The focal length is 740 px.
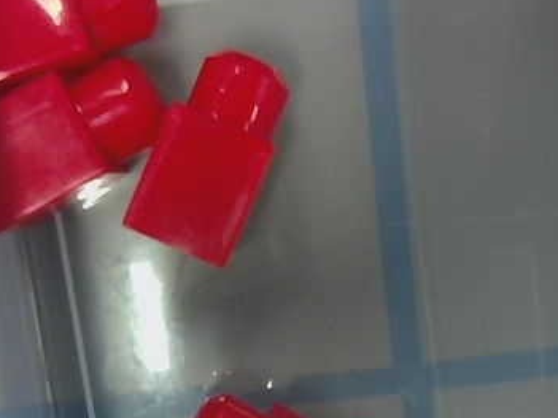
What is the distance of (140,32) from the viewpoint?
21.6 centimetres

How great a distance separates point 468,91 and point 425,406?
104mm

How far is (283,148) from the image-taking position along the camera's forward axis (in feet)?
0.786

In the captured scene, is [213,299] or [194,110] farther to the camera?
[213,299]

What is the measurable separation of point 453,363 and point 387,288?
3.4 cm

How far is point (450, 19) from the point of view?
23.9 centimetres

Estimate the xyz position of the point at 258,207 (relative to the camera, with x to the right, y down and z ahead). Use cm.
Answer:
(-0.7, 0.0, 24.0)

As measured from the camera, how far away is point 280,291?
0.242 metres

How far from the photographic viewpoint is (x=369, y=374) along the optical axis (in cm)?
24.4

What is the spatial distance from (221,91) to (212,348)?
0.284 ft

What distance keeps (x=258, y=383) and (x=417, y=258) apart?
0.220 feet

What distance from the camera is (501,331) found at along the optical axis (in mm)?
244

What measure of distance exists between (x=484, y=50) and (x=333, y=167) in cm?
6.0

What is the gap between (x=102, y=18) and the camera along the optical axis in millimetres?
209

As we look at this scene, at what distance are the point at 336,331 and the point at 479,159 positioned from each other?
72mm

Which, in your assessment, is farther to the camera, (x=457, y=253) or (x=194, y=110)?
(x=457, y=253)

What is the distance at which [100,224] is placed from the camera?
0.784 feet

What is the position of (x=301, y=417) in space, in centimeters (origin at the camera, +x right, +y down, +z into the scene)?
(0.7, 7.0, 24.2)

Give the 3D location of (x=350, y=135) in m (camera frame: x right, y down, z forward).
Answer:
(0.023, -0.023, 0.240)

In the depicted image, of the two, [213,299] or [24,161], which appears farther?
[213,299]

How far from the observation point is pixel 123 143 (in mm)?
212
